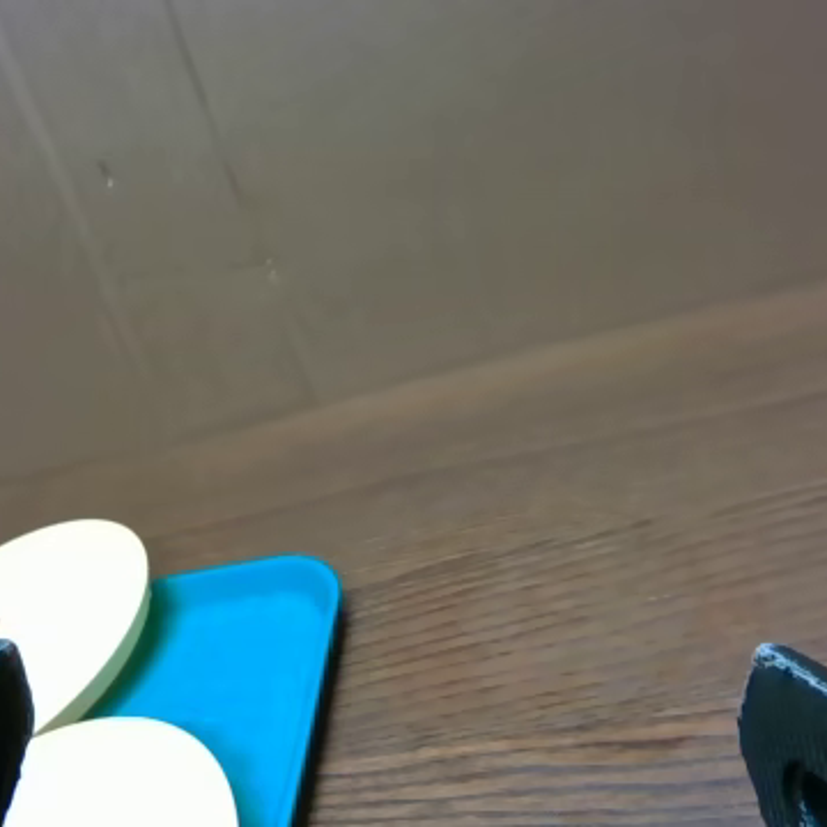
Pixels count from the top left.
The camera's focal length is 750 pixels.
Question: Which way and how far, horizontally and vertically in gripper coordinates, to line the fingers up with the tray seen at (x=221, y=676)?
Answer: left 8.3 cm and down 21.0 cm

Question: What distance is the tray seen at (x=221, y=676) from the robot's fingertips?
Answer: roughly 31.3 cm

